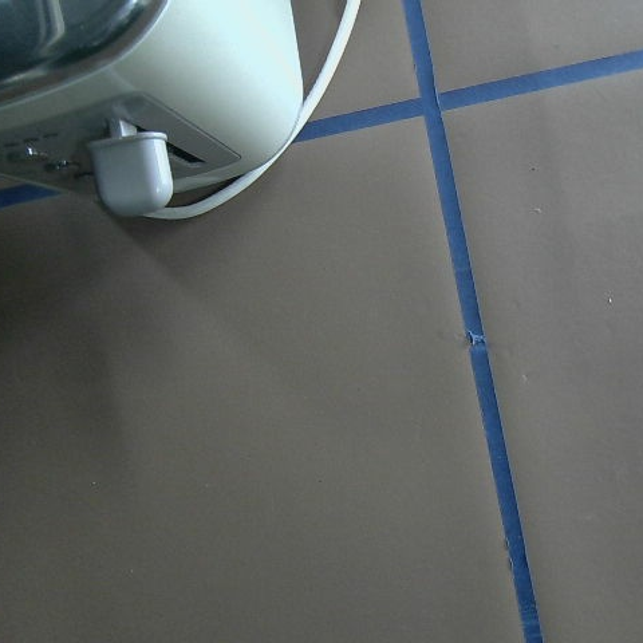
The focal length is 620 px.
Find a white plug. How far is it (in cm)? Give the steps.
Pixel: (130, 160)
Edges: (124, 120), (137, 215)
Span in pixels = √((137 - 124)² + (215 - 120)²) = 96 px
Real span ≈ 3.3 cm
Distance from the camera = focal length × real span / span in pixels = 620 × 3.3 / 96 = 21.3 cm
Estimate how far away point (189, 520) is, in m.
0.362
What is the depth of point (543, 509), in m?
0.351
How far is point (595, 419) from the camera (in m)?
0.347
